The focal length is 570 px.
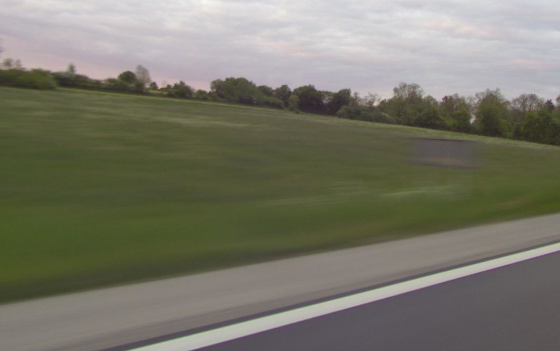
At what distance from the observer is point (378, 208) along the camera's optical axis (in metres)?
12.0

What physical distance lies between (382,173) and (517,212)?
11297mm

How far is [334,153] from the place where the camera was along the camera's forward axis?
117 ft

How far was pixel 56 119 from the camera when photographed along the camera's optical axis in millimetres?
42419

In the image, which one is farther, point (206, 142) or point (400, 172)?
point (206, 142)

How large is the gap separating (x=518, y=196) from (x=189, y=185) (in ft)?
31.7

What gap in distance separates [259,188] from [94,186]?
5.16 metres

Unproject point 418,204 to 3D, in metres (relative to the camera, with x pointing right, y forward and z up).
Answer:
(3.06, 12.56, -0.62)

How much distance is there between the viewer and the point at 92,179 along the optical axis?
1786cm

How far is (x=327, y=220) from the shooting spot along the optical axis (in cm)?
1099

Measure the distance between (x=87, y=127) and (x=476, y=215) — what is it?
99.1 feet

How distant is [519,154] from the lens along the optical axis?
50165 mm

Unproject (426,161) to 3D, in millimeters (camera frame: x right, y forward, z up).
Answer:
(4221, 16301, 391)

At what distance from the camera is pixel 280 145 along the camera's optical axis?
36.1 meters

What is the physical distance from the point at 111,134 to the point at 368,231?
27.8m

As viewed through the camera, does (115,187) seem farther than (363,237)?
Yes

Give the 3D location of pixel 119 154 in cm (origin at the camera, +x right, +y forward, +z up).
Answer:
(-723, 2565, 91)

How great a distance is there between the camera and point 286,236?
395 inches

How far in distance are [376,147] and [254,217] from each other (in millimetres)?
34825

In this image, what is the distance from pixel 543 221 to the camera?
12220 millimetres

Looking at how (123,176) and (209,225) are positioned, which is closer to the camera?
(209,225)

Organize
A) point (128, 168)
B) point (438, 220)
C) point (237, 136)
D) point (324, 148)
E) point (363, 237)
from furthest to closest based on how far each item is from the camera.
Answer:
point (237, 136) → point (324, 148) → point (128, 168) → point (438, 220) → point (363, 237)

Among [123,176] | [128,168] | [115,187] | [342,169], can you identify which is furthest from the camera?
[342,169]
